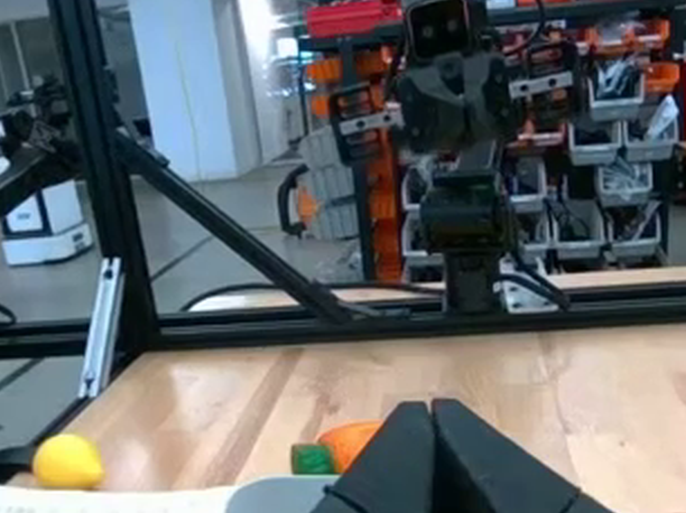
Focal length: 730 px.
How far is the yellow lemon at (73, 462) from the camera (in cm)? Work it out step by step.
Actual span ~ 4.7 cm
Edge pixels: (32, 462), (99, 462)
Span in pixels = 99 - 32 = 67 px
Distance from the camera = focal length * actual span / span in pixels = 730 * 4.7 / 67 = 51.2 cm
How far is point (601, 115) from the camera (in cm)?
210.2
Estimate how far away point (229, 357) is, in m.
0.748
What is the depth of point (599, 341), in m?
0.686
